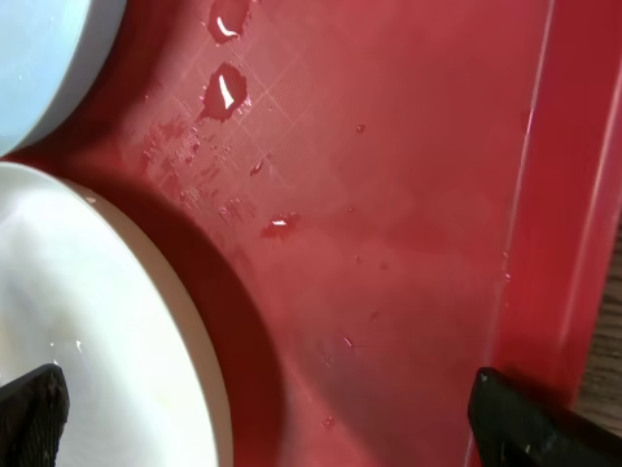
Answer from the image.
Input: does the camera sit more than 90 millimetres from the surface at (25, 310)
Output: yes
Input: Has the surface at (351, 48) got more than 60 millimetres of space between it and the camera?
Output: yes
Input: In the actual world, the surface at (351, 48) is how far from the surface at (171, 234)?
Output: The distance of the surface at (351, 48) from the surface at (171, 234) is about 81 millimetres.
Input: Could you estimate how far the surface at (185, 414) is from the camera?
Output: Measured from the camera, the surface at (185, 414) is 147 millimetres away.
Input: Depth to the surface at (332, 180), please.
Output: From the look of it, the surface at (332, 180) is 113 millimetres from the camera.
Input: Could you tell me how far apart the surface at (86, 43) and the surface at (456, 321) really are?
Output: The direct distance between the surface at (86, 43) and the surface at (456, 321) works out to 132 millimetres.
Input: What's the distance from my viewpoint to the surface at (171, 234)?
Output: The surface at (171, 234) is at a depth of 139 millimetres.
